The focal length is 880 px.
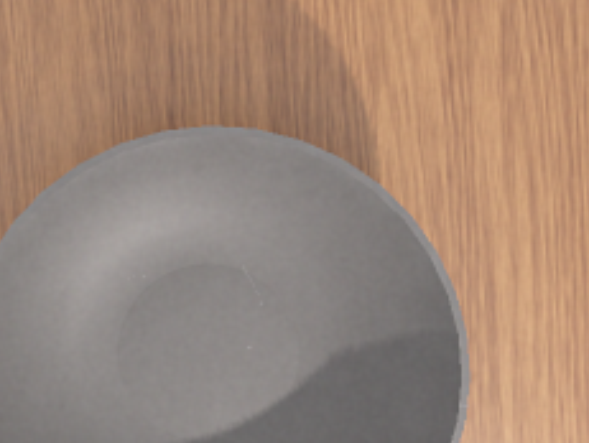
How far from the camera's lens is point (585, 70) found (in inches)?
14.79

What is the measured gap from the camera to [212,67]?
0.354 meters

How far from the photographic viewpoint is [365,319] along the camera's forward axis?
358 mm

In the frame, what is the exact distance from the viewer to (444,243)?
374mm

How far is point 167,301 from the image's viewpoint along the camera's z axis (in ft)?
1.165

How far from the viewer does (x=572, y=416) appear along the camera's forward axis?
388 mm

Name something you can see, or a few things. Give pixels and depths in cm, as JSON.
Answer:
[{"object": "bowl", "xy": [215, 375], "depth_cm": 36.1}]
